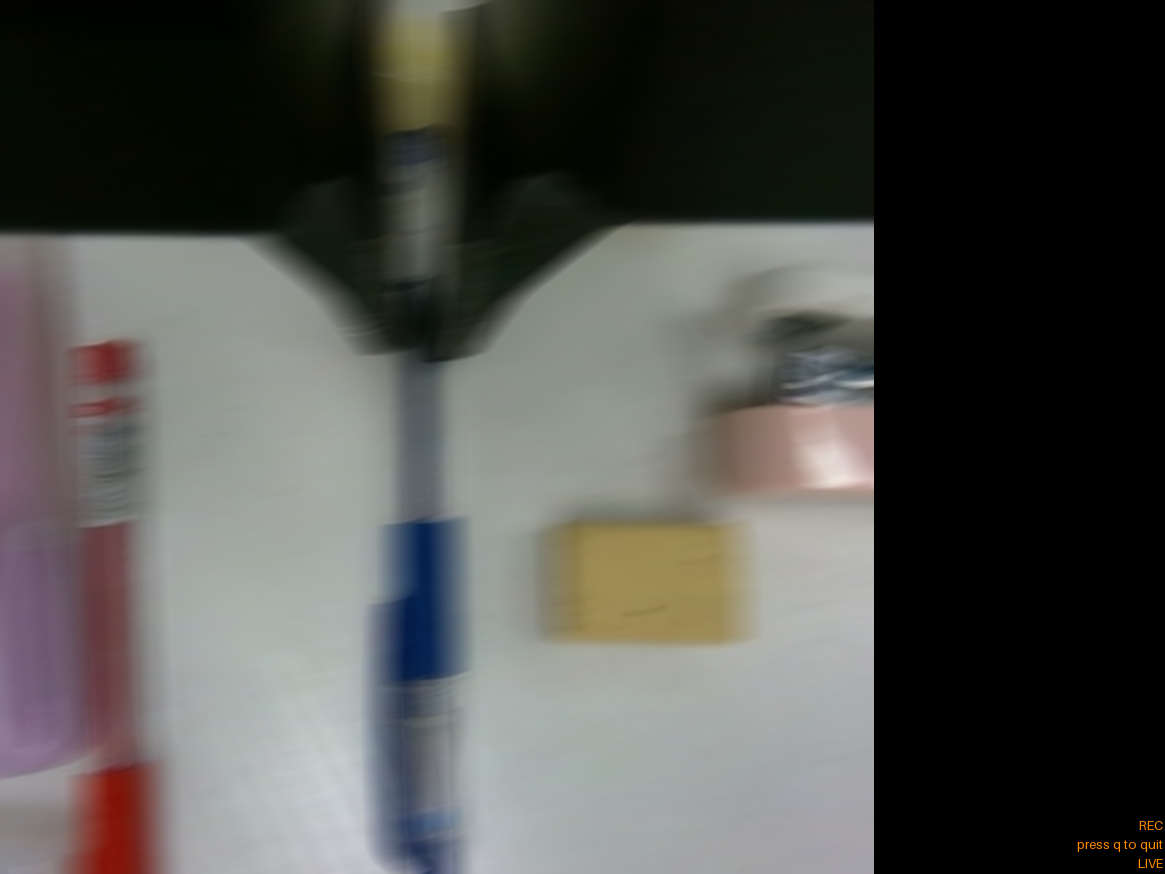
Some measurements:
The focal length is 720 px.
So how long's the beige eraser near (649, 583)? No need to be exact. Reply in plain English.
I'd put the beige eraser near (649, 583) at 3 centimetres.

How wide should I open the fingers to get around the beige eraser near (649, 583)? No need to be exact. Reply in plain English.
2 centimetres

